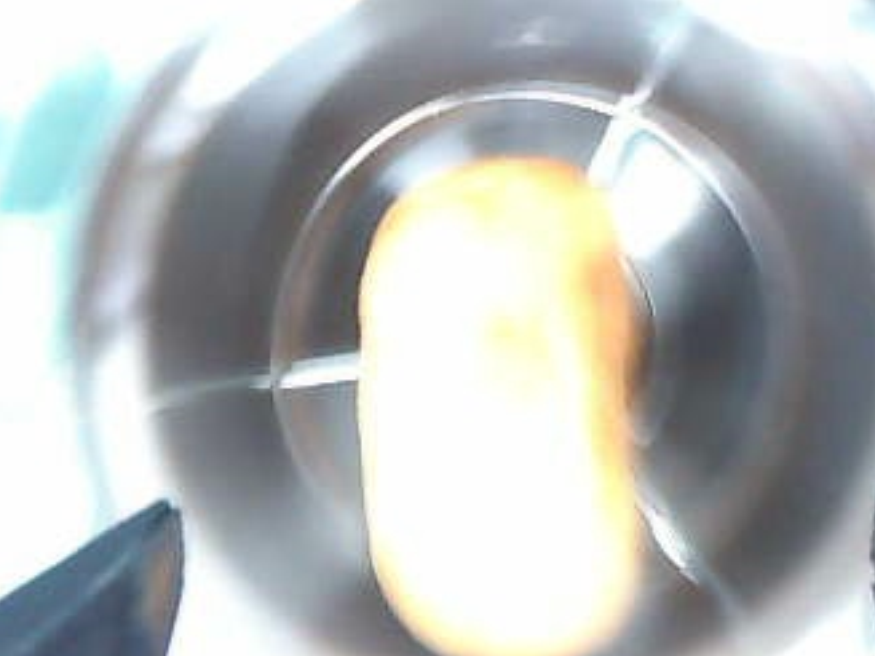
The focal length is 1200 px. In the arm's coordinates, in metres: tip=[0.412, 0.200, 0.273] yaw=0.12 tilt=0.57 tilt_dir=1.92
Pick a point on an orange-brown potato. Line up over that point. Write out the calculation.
Orange-brown potato: pixel (493, 408)
Where the gripper would land: (607, 506)
Error right in the image ≈ -0.019 m
Error up in the image ≈ 0.017 m
Image right, in the arm's axes = (cos(yaw), sin(yaw)) = (cos(0.12), sin(0.12)) = (0.993, 0.120)
Image up, in the arm's axes = (-sin(yaw), cos(yaw)) = (-0.120, 0.993)
Move = error right × image right + error up × image up = -0.019 × (0.993, 0.120) + 0.017 × (-0.120, 0.993) = (-0.021, 0.015) m
New position = tip + move = (0.412, 0.200) + (-0.021, 0.015) = (0.391, 0.215) m
Length of the move = √((-0.021)² + 0.015²) = 0.026 m
Lined up before the move (within 0.02 m)? 0.026 ≥ 0.02, so no
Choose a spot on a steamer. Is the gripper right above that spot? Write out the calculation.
Steamer: pixel (183, 333)
Where the gripper would land: (607, 506)
Error right in the image ≈ -0.083 m
Error up in the image ≈ 0.032 m
Image right, in the arm's axes = (cos(yaw), sin(yaw)) = (cos(0.12), sin(0.12)) = (0.993, 0.120)
Image up, in the arm's axes = (-sin(yaw), cos(yaw)) = (-0.120, 0.993)
Move = error right × image right + error up × image up = -0.083 × (0.993, 0.120) + 0.032 × (-0.120, 0.993) = (-0.086, 0.022) m
New position = tip + move = (0.412, 0.200) + (-0.086, 0.022) = (0.326, 0.222) m
Length of the move = √((-0.086)² + 0.022²) = 0.089 m
Lined up (within 0.02 m)? 0.089 ≥ 0.02, so no
